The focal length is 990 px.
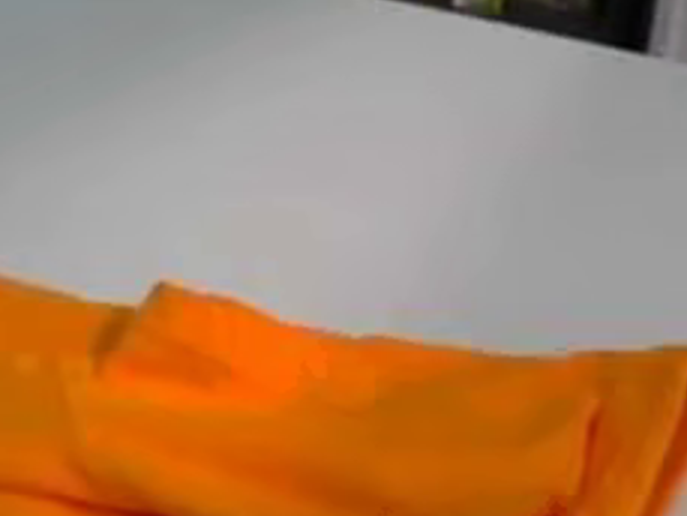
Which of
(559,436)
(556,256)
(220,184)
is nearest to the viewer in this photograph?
(559,436)

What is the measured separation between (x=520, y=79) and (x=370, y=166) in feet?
0.482

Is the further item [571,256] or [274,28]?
[274,28]

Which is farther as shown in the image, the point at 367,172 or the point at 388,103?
the point at 388,103

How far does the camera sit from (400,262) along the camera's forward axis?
413mm

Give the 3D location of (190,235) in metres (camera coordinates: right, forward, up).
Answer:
(-0.059, 0.429, 0.008)

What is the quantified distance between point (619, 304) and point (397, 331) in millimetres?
92

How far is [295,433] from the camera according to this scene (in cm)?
31.1

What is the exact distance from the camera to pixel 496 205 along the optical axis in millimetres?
456

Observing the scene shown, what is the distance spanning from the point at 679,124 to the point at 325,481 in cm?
34.9

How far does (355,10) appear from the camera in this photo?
0.678 m

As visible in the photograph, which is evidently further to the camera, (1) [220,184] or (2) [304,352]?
(1) [220,184]

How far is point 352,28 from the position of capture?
0.644 meters

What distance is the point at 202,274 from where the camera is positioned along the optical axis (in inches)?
15.92

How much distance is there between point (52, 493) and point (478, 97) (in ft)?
1.132

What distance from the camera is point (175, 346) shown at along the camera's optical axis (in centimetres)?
33.5

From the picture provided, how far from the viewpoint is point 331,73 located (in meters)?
0.580

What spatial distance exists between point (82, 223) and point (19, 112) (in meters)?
0.115

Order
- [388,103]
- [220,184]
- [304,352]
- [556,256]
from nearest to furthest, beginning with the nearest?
[304,352], [556,256], [220,184], [388,103]

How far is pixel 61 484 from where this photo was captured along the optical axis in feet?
0.966

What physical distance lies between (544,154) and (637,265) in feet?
0.358

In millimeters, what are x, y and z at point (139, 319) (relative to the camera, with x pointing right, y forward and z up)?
(-65, 348, -21)

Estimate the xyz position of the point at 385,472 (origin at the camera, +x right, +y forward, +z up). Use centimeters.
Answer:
(1.2, 29.2, -6.3)
